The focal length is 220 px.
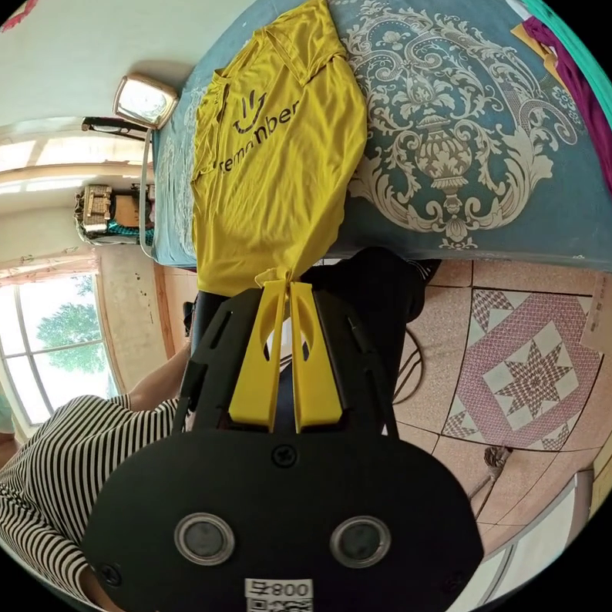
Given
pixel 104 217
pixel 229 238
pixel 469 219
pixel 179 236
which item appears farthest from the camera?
pixel 104 217

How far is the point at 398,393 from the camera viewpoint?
3.216 feet

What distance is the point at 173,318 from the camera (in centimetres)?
344.4

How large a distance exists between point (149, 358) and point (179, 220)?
3.731 meters

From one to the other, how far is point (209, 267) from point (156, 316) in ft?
12.136

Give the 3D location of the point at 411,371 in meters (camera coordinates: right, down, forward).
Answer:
(0.493, 0.305, 0.927)

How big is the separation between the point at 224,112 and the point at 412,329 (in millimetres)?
1124

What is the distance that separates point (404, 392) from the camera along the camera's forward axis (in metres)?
0.970

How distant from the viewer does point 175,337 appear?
3.559 meters

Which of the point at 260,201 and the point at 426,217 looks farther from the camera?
the point at 260,201

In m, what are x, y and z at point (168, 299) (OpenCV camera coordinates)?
(-2.482, -0.084, 3.426)

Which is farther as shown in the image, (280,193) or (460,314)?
(460,314)

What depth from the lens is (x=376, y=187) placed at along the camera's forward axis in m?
0.289

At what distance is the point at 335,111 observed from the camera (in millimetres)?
293

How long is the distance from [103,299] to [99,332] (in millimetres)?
650

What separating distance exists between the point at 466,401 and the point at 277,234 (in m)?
1.017

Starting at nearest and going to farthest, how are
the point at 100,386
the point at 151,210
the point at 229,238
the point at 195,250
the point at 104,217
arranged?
1. the point at 229,238
2. the point at 195,250
3. the point at 104,217
4. the point at 151,210
5. the point at 100,386

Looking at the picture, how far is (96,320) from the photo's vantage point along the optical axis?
8.743 feet

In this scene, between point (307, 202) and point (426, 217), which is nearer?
point (426, 217)

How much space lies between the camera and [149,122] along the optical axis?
893mm

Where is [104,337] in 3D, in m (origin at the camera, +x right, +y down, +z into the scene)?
(-3.501, 0.648, 2.752)

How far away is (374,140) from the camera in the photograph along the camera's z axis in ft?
0.889

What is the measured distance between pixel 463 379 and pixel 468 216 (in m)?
0.833
